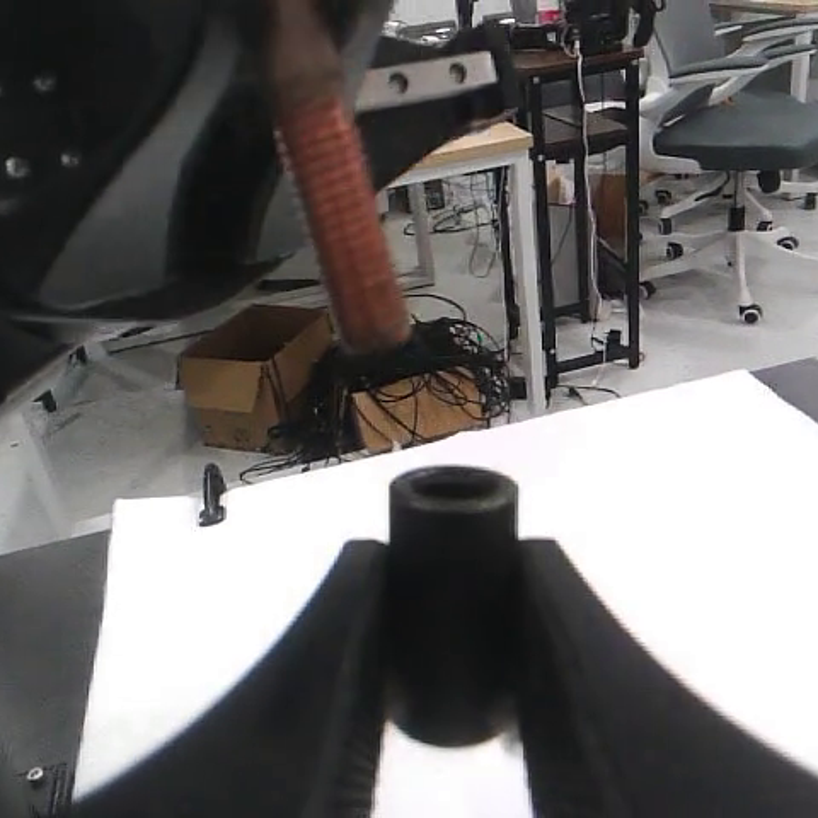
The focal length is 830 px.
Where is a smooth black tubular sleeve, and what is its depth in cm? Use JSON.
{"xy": [450, 513], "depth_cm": 10.4}
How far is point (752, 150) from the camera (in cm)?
229.0
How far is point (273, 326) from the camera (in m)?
2.299
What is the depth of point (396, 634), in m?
0.109
